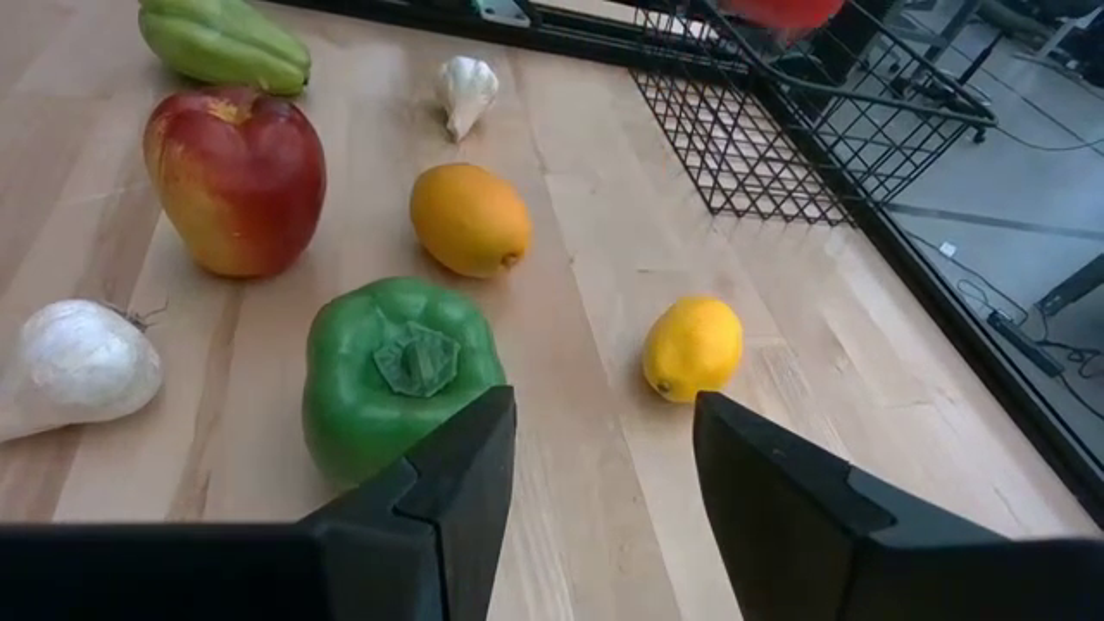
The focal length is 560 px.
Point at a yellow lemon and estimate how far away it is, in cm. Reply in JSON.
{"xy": [696, 337], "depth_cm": 29.1}
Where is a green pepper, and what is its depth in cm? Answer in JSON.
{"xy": [404, 363], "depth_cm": 19.4}
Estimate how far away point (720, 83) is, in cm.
63.8
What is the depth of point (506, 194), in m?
0.312
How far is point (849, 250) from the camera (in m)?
0.476
